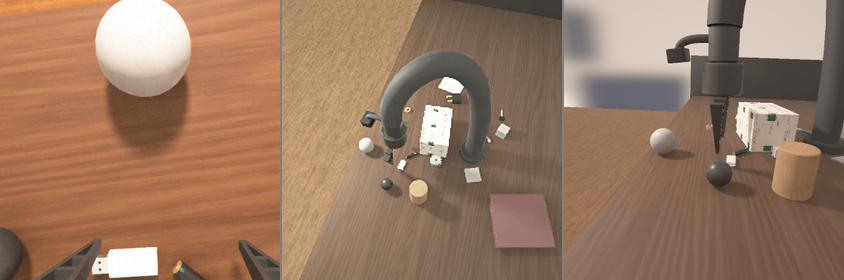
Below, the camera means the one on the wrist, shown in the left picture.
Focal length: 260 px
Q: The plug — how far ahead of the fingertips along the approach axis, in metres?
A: 0.017 metres
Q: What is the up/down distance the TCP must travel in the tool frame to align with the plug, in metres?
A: 0.023 metres down
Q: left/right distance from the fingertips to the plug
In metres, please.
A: 0.029 metres left
